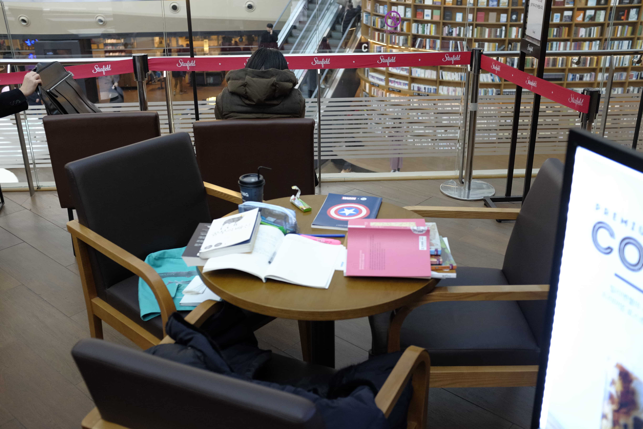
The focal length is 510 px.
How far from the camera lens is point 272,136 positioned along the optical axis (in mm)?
2584

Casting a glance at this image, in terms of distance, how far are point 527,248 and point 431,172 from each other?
8.66 ft

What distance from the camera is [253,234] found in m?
1.46

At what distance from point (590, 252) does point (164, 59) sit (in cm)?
365

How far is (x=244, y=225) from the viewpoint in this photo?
1.50m

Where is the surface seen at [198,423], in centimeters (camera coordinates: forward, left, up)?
(77, 18, -31)

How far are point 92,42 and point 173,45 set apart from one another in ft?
2.80

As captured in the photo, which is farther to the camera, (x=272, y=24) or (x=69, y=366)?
(x=272, y=24)

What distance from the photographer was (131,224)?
1867 mm

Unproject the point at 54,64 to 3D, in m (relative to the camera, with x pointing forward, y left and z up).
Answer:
(2.90, 1.50, 0.84)

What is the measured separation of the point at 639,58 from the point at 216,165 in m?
4.02

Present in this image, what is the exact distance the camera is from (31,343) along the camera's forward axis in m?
2.22

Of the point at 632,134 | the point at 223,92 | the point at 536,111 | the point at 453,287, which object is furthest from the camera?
the point at 632,134

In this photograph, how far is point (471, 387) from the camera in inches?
63.6

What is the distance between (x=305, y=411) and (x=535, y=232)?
116 centimetres

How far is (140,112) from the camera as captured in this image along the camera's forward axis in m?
2.74

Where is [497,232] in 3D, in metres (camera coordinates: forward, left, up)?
(3.21, -1.10, -0.11)

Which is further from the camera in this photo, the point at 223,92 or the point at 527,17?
the point at 527,17

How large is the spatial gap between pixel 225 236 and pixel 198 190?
2.12 ft

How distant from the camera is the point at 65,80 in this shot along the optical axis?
2.91 meters

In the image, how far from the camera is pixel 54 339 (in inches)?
88.4

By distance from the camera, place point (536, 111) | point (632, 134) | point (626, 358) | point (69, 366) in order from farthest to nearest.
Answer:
point (632, 134)
point (536, 111)
point (69, 366)
point (626, 358)
